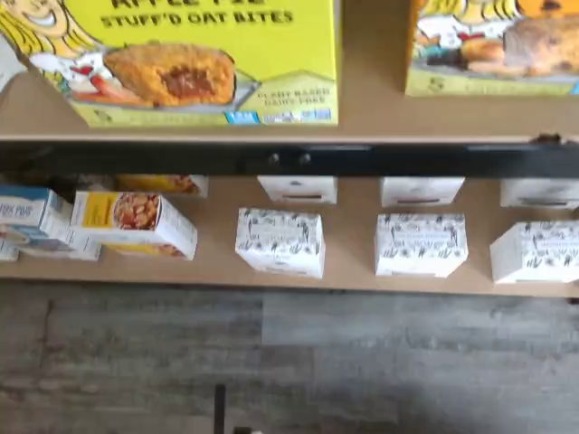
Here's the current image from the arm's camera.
The point at (327, 292) — depth (inches)? Round it. Answer in JSON.
=> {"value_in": 41}
i need the depth for the point at (278, 314)
Use inches. Round it. Answer in JSON.
=> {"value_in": 41}
What's the distance to the point at (460, 92) from the camera position (inches)? Round it. Answer in JSON.
=> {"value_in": 12}
